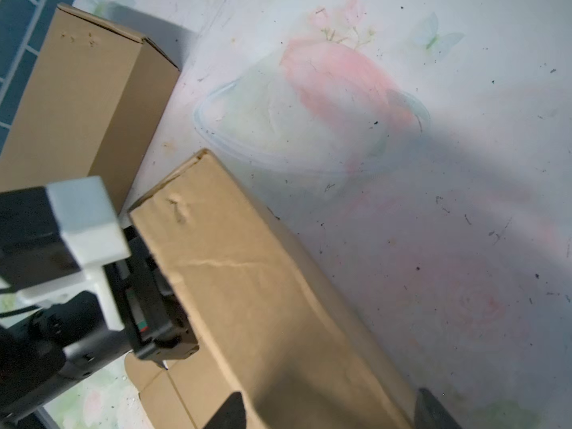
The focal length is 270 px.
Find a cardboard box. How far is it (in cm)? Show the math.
Location: (104, 77)
Endpoints: (22, 97), (147, 146)
Size in pixels = √((147 - 22)² + (146 - 97)²) = 134 px
True size ≈ 16.4 cm
Depth = focal length · true size / size in pixels = 270 · 16.4 / 134 = 33.0 cm
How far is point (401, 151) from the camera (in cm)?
26.7
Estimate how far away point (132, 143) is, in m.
0.332
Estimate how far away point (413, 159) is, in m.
0.264
